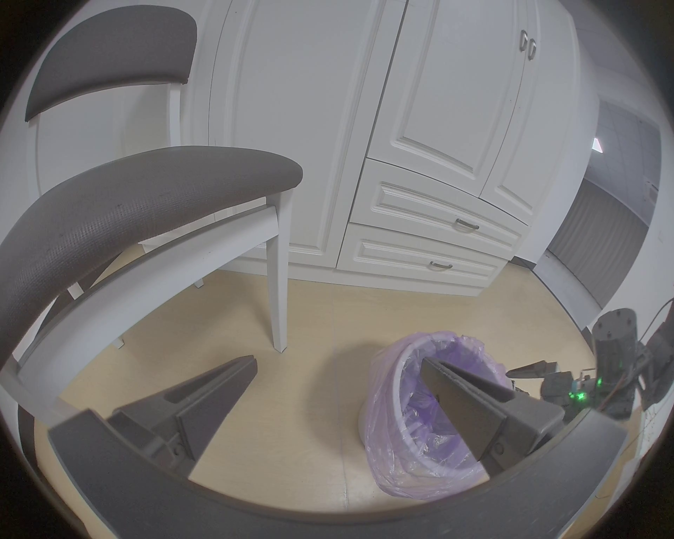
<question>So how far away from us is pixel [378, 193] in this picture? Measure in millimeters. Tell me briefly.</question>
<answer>From where the picture was taken, pixel [378, 193] is about 465 mm away.</answer>
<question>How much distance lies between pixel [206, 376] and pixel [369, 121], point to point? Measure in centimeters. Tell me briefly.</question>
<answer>A straight line from pixel [206, 376] to pixel [369, 121] would be 50.3 cm long.</answer>
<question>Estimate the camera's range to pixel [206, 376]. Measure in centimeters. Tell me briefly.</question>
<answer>In camera coordinates, pixel [206, 376] has a depth of 6.1 cm.</answer>
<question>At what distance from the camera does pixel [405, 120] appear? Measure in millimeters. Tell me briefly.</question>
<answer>Pixel [405, 120] lies at roughly 344 mm from the camera.</answer>
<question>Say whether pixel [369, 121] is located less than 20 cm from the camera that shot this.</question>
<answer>no</answer>
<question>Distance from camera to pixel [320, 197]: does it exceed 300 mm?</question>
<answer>yes</answer>
